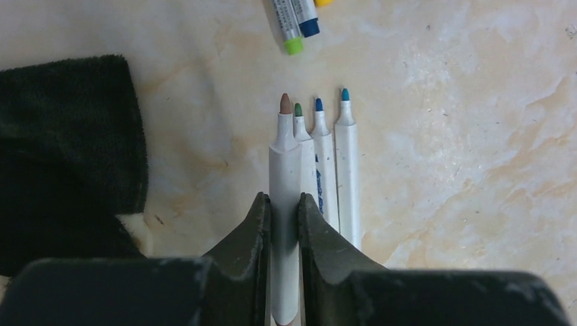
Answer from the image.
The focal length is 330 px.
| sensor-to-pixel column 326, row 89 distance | 18.6 centimetres. |
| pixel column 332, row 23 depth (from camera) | 17.6 centimetres. |
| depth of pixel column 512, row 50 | 18.5 centimetres. |
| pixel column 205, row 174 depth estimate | 19.6 centimetres. |
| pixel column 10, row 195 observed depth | 15.9 centimetres. |
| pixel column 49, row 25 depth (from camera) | 16.9 centimetres. |
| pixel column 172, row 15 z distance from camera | 17.1 centimetres. |
